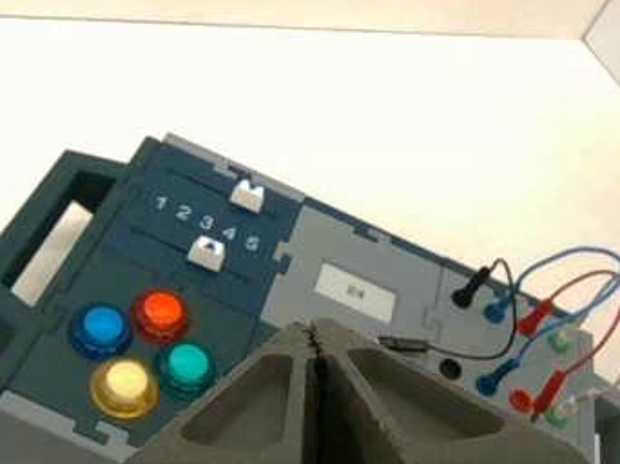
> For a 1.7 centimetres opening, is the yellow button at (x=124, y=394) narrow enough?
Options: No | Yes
No
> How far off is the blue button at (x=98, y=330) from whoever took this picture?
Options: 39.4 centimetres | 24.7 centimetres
39.4 centimetres
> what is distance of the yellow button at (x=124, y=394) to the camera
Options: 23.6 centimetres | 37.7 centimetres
37.7 centimetres
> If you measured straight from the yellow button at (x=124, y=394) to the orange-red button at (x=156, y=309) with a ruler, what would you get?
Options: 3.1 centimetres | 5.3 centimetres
5.3 centimetres
